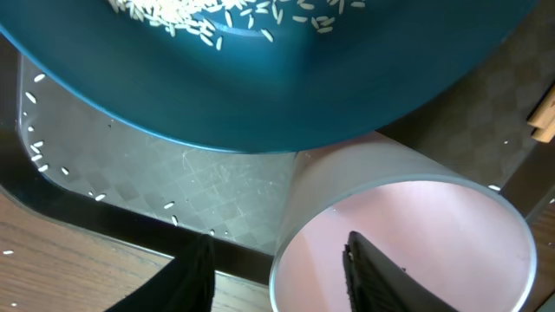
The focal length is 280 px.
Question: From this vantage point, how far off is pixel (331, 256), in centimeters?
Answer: 13.7 cm.

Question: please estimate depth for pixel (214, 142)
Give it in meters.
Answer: 0.104 m.

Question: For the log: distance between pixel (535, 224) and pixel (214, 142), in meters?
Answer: 0.206 m.

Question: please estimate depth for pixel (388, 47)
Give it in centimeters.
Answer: 11.9 cm.

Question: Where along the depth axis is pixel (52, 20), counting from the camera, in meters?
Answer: 0.103 m.

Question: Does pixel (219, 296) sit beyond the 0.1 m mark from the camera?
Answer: Yes.

